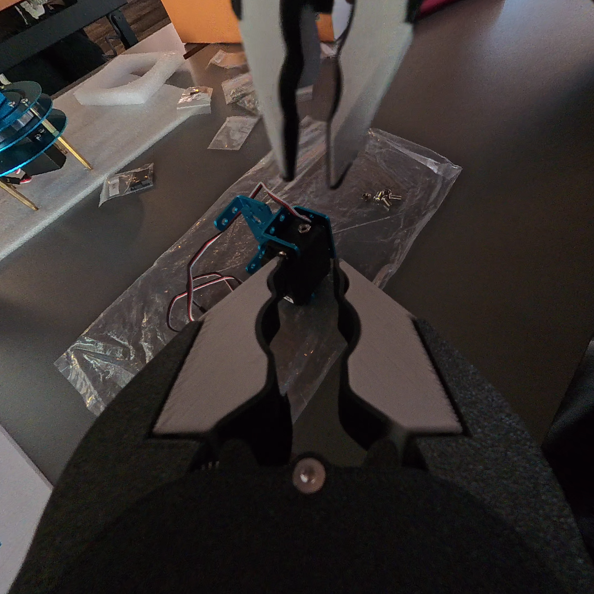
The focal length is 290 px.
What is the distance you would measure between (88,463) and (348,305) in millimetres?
79

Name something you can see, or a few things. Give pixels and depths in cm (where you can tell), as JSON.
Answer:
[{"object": "red-white-black wire", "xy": [193, 280]}, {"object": "orange box", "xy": [200, 1], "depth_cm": 40.5}, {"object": "black servo", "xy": [306, 254], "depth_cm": 16.0}, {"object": "white foam sheet", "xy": [99, 131], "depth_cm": 37.9}, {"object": "blue bracket", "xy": [245, 211], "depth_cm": 18.5}, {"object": "blue disc assembly", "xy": [6, 123], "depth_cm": 26.3}]

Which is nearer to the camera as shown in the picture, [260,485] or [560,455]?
[260,485]

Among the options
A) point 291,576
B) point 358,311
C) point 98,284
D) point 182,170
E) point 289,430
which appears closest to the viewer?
point 291,576

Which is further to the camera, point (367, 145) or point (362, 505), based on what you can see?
point (367, 145)

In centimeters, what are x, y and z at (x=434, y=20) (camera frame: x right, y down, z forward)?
(17.3, -34.7, 33.9)

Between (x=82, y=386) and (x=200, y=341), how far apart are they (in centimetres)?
17.6

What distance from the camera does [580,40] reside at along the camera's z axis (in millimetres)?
258

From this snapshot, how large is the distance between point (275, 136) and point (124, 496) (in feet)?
0.45

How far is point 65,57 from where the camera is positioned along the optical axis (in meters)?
1.28

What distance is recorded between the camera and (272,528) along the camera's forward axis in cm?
4.7

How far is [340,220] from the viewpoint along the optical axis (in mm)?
224

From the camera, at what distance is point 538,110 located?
9.04 inches

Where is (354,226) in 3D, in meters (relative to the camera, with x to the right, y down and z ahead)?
(0.045, -0.056, 0.219)

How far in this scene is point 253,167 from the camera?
0.921ft

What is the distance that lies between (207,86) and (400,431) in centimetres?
47.2

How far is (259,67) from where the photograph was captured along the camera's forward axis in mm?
122

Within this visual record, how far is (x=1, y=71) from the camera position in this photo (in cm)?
87.3
